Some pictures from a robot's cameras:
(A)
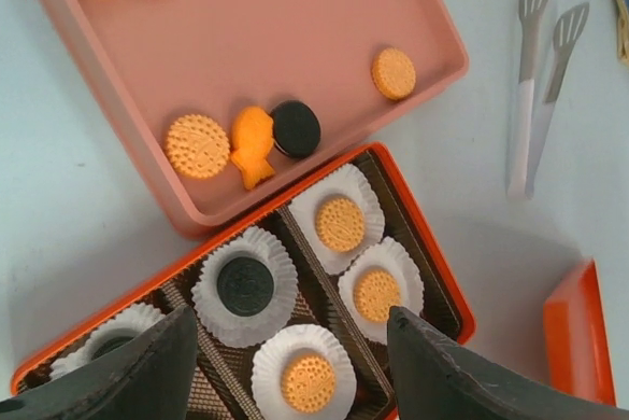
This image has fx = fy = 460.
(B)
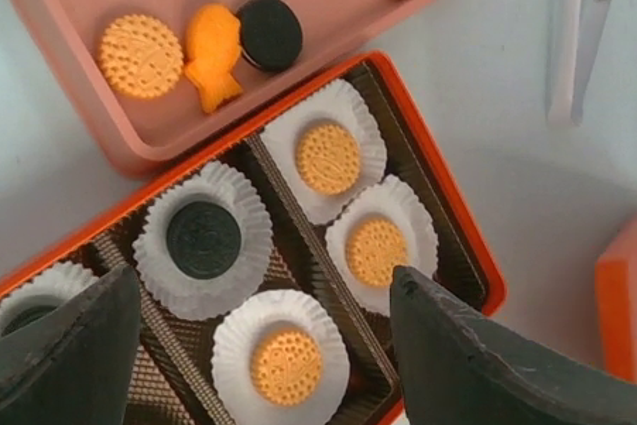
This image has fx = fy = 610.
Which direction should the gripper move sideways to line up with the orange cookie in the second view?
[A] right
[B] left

B

